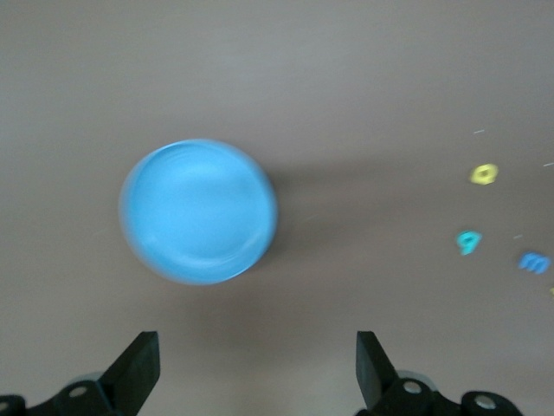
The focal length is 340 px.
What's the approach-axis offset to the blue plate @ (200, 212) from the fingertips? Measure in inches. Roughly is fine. Still 12 inches.
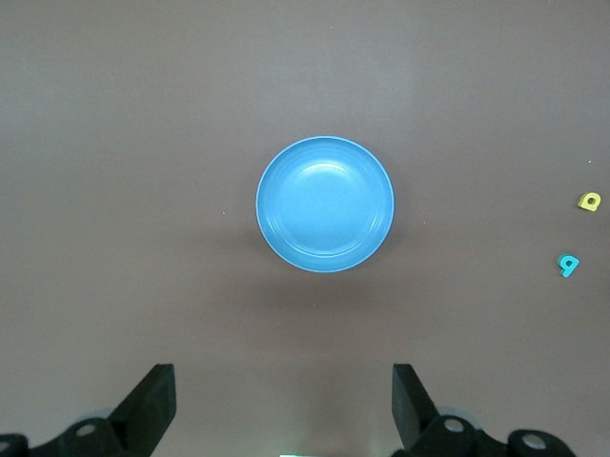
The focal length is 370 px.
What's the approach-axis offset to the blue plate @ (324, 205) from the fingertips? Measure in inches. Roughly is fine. Still 15 inches.
